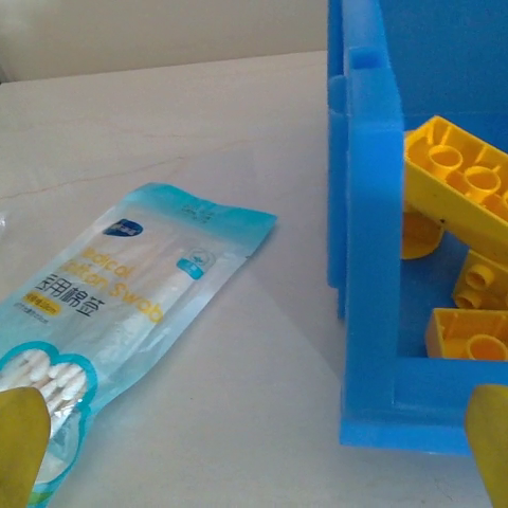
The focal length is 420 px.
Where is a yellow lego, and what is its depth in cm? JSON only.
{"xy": [507, 211], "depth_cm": 14.5}
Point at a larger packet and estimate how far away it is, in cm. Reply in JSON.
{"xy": [97, 316], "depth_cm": 18.2}
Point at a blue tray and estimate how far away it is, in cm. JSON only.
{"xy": [493, 66], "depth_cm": 23.3}
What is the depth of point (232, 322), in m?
0.188
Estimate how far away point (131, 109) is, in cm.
33.8
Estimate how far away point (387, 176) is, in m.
0.087
